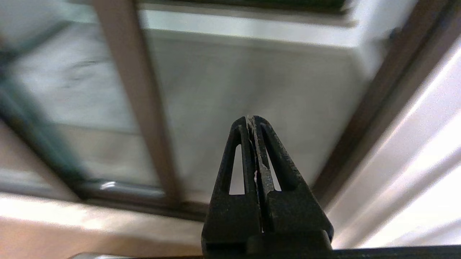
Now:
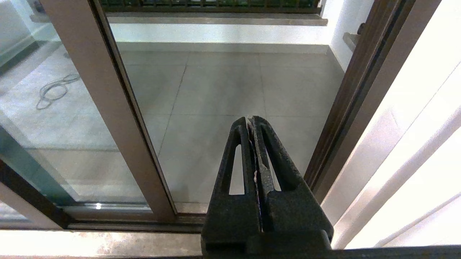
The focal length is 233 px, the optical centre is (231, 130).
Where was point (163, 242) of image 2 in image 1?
[170, 227]
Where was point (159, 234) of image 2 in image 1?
[166, 219]
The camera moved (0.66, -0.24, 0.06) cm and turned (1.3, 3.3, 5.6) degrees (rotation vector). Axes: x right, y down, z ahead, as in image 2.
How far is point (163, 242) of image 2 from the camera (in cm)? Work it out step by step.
Match in image 1: (170, 227)
Lens distortion: small
Without the rotation = (170, 227) rotated by (-1.3, -3.3, -5.6) degrees = (165, 241)
Disparity in x = 165 - 163 = 2 px, too small to triangulate
Estimated depth ≈ 107.5 cm
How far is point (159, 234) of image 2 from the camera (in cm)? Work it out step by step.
Match in image 1: (166, 219)
Lens distortion: small
Without the rotation = (166, 219) rotated by (-1.3, -3.3, -5.6) degrees = (160, 233)
Disparity in x = 160 - 159 = 1 px, too small to triangulate
Estimated depth ≈ 109.4 cm
